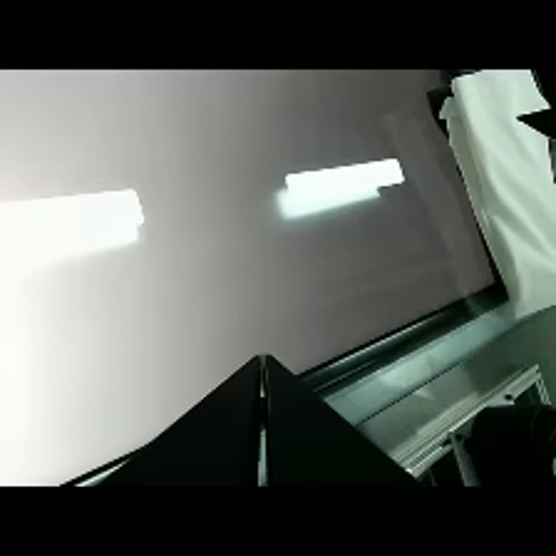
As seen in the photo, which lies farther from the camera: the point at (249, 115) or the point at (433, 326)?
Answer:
The point at (433, 326).
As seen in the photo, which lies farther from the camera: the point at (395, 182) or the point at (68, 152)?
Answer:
The point at (395, 182).
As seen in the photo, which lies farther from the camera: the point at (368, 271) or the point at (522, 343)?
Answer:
The point at (522, 343).
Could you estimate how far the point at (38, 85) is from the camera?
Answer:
17.5 inches.
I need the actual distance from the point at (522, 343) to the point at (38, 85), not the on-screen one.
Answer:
27.6 inches.
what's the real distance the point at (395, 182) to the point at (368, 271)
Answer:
5.2 inches.
